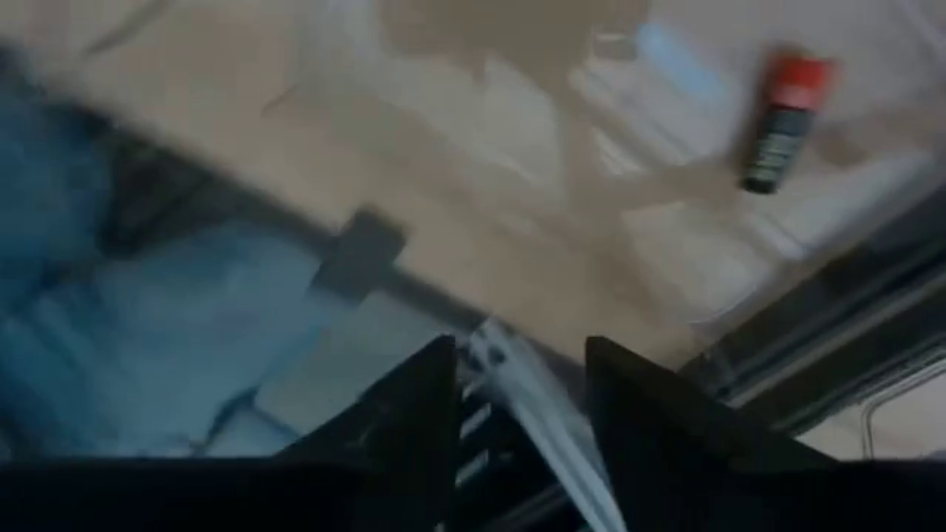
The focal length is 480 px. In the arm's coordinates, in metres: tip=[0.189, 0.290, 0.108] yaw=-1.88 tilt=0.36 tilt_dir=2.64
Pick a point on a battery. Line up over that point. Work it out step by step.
Battery: pixel (800, 82)
Where the gripper would land: (521, 143)
Gap right in the image ≈ 0.094 m
Gap up in the image ≈ 0.028 m
Image right, in the arm's axes = (cos(yaw), sin(yaw)) = (cos(-1.88), sin(-1.88)) = (-0.304, -0.953)
Image up, in the arm's axes = (-sin(yaw), cos(yaw)) = (0.953, -0.304)
Move = gap right × image right + gap up × image up = 0.094 × (-0.304, -0.953) + 0.028 × (0.953, -0.304) = (-0.002, -0.098) m
New position = tip + move = (0.189, 0.290) + (-0.002, -0.098) = (0.187, 0.192) m
Length of the move = √((-0.002)² + (-0.098)²) = 0.098 m
Already lined up (within 0.02 m)? 0.098 ≥ 0.02, so no
